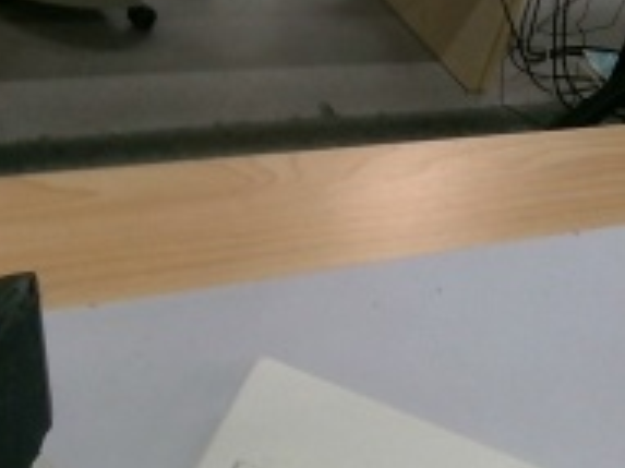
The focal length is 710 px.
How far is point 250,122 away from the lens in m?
1.464

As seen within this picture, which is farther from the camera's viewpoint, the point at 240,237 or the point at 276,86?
the point at 276,86

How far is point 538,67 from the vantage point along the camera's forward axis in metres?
1.749

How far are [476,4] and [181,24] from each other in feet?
2.296

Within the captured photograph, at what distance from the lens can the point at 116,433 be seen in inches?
7.74

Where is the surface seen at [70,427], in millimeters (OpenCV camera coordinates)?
(-69, 55, 195)

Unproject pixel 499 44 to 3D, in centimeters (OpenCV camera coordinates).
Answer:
(42.3, -43.2, 165.7)

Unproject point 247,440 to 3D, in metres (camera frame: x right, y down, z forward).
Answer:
(-0.017, 0.052, 0.176)

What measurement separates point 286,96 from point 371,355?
4.525ft

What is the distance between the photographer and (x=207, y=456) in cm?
17.0

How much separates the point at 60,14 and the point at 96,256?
5.143ft

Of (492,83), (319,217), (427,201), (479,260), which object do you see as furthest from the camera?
(492,83)

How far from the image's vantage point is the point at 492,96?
1737 mm

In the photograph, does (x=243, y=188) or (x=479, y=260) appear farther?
(x=243, y=188)

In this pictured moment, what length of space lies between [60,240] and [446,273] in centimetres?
15.2

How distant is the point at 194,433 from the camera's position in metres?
0.201

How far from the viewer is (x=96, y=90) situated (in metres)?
1.454

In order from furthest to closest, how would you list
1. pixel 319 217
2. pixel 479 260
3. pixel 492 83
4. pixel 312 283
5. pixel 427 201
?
pixel 492 83, pixel 427 201, pixel 319 217, pixel 479 260, pixel 312 283

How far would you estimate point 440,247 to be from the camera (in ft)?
1.049

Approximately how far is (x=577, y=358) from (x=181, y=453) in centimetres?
14.4

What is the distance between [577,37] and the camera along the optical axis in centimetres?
172.5

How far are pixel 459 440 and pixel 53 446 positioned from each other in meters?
0.110
